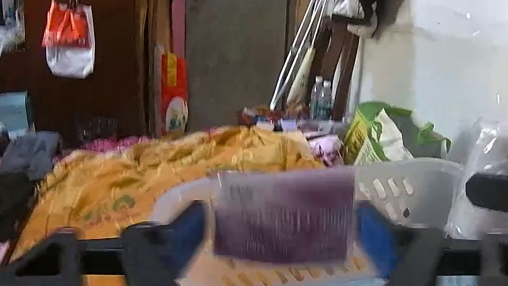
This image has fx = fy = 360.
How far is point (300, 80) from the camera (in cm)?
185.4
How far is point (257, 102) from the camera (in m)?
2.771
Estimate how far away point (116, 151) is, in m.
1.149
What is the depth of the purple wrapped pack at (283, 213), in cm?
13.9
